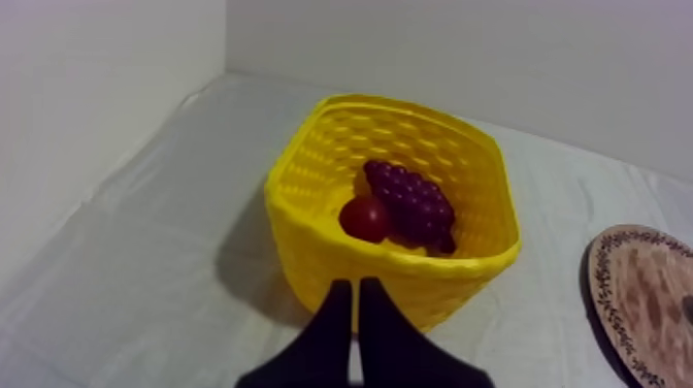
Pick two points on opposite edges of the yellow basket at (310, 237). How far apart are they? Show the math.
Real size: about 19.0 cm
Opposite edges: (265, 189), (520, 234)
Size in the image = sqrt((520 - 265)^2 + (234 - 189)^2) = 259 px
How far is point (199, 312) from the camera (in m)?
0.32
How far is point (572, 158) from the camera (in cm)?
59.7
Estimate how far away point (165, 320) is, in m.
0.31
